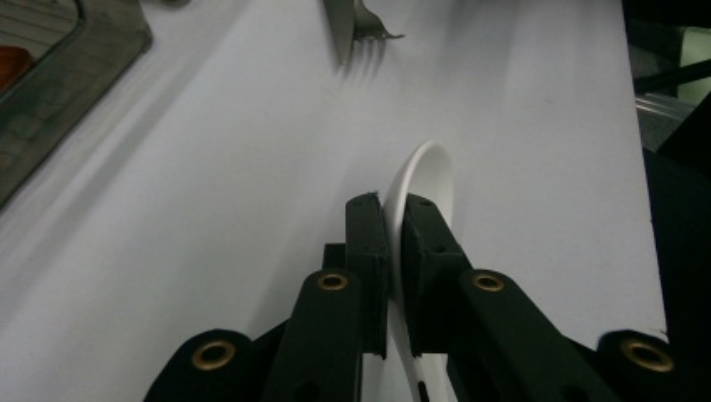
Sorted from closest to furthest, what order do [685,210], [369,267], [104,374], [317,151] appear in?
[369,267], [104,374], [317,151], [685,210]

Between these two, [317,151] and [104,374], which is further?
[317,151]

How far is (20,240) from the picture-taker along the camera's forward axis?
0.14 m

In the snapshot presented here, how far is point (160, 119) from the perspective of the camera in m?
0.17

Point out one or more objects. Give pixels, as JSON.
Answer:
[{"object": "white spoon", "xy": [430, 164]}]

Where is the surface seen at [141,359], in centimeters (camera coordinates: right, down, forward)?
(-7.2, 5.3, 12.1)

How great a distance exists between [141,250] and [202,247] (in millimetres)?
22

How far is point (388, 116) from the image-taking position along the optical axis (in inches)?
7.14

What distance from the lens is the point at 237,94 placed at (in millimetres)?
179

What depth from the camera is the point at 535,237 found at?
0.16 metres

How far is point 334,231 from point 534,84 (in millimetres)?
143

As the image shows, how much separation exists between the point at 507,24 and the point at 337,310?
0.23 m

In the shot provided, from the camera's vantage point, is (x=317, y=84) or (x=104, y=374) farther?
(x=317, y=84)

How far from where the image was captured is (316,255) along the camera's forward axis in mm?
144

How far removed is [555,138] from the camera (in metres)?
0.18

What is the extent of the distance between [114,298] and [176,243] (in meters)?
0.03

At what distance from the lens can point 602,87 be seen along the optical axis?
0.20 m

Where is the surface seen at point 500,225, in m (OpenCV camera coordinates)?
(0.063, 0.011, 0.158)
